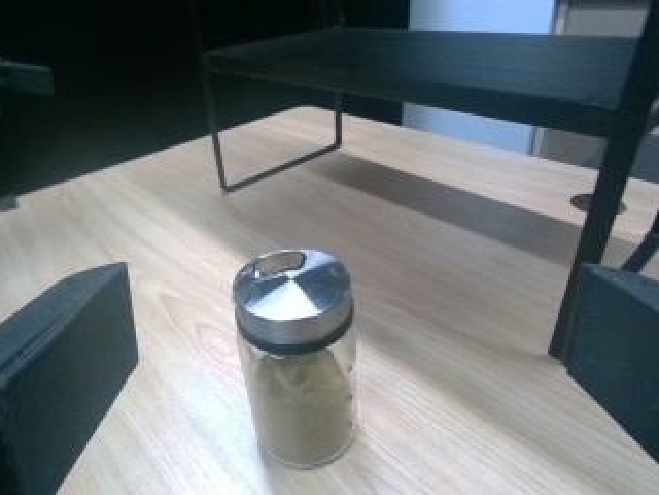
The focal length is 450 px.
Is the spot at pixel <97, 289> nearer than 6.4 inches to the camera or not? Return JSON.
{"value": true}
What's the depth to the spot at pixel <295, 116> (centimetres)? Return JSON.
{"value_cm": 102.1}
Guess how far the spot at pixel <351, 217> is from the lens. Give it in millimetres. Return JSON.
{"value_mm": 593}
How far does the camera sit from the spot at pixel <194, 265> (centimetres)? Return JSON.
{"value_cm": 51.8}
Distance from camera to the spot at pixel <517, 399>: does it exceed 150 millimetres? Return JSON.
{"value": true}
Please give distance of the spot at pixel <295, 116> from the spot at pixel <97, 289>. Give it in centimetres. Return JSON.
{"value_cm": 99.3}
